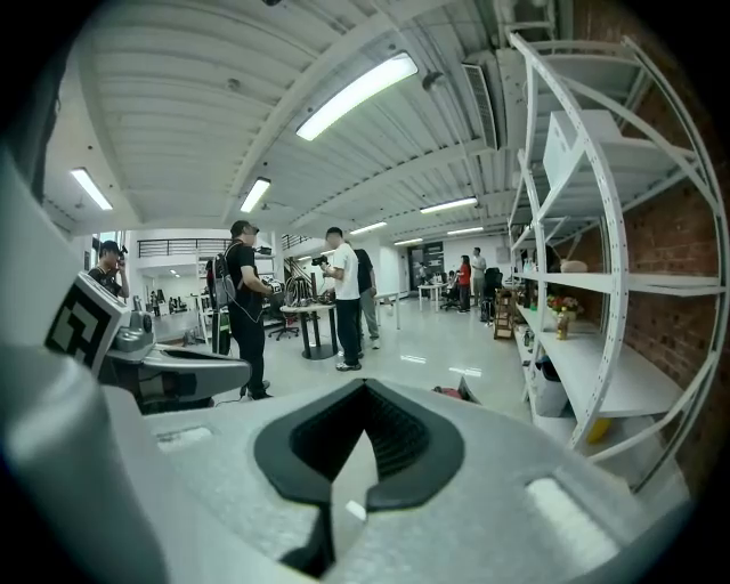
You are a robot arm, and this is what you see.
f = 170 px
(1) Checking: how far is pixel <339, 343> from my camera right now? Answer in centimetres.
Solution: 279.5cm
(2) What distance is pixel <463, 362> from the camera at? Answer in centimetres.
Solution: 181.7cm
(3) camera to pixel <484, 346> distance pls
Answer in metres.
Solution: 2.151m
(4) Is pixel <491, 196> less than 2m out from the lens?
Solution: no
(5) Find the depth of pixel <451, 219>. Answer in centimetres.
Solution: 480.3cm
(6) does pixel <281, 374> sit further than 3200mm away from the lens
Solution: no
